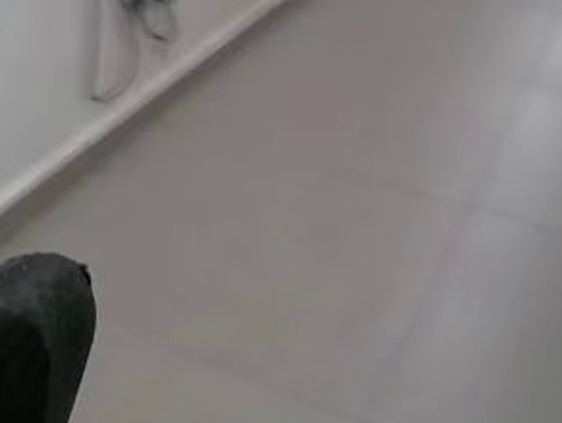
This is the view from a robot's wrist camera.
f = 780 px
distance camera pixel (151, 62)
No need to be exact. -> About 1.4 metres
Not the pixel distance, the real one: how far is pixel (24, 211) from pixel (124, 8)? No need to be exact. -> About 0.4 metres
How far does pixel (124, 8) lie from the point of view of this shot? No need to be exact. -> About 1.3 metres
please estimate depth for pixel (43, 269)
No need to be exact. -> About 0.1 metres
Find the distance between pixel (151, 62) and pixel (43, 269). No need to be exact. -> About 1.4 metres
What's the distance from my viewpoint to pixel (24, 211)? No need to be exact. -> About 1.2 metres
